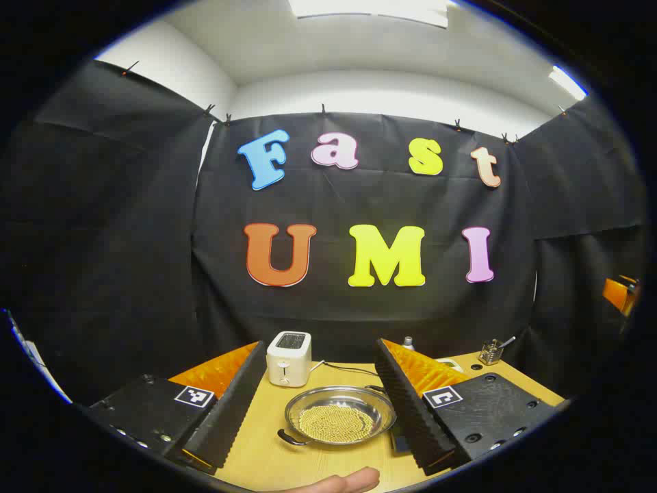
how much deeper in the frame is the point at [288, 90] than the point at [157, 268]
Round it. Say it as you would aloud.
fifty-five centimetres
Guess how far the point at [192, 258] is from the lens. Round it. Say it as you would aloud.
eighty-five centimetres
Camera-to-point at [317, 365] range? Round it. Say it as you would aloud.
sixty-nine centimetres
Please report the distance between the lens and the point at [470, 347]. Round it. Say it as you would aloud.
seventy-five centimetres
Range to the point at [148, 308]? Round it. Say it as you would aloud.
fifty-seven centimetres
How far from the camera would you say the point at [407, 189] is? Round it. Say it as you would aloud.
ninety-three centimetres
